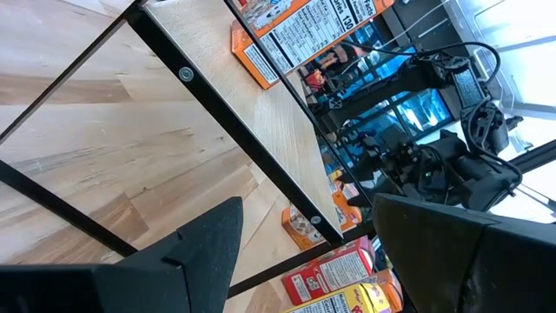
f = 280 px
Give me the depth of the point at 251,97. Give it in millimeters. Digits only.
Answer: 198
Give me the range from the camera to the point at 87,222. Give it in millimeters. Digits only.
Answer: 211
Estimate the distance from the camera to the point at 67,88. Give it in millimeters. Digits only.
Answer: 257
